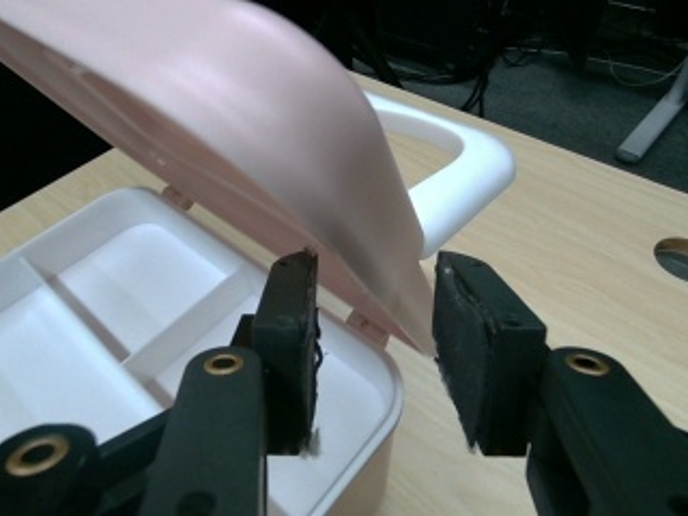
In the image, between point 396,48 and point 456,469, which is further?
point 396,48

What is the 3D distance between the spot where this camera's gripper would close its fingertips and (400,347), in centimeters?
24.5

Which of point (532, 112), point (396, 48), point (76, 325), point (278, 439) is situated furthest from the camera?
point (396, 48)

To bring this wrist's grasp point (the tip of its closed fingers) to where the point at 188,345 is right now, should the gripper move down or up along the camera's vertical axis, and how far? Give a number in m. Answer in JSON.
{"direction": "down", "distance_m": 0.037}

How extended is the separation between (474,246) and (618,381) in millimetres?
348

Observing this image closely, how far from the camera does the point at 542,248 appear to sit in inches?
15.78

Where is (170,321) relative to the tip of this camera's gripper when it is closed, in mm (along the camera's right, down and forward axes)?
(-97, 27, 131)

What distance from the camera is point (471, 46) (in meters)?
1.64

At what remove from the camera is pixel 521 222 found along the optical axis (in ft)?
1.38

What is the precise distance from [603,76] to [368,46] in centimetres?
91.0

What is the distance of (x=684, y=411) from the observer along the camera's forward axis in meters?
0.31

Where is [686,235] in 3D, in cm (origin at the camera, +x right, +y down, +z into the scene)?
(29.4, -1.9, 40.3)

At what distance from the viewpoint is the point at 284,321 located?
73mm

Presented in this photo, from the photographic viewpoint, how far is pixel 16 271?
24.8cm

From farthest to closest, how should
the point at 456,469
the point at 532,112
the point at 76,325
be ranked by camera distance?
the point at 532,112
the point at 456,469
the point at 76,325

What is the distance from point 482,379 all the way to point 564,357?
1.3cm

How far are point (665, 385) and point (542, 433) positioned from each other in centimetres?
31.2

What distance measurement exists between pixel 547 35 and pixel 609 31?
1.038 ft

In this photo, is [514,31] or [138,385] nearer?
[138,385]

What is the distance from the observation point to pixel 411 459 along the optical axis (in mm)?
297

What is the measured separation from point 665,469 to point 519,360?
0.080ft

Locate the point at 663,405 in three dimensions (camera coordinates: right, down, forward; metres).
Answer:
(0.210, 0.097, 0.310)

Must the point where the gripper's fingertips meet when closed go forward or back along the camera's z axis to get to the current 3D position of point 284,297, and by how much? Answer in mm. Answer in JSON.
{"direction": "back", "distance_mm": 32}

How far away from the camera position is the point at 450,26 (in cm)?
155.4

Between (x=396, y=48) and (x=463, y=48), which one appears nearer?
(x=463, y=48)

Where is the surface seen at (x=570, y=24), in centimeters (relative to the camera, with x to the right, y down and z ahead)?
(79.4, -81.7, 164.0)

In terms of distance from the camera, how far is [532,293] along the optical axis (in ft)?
1.22
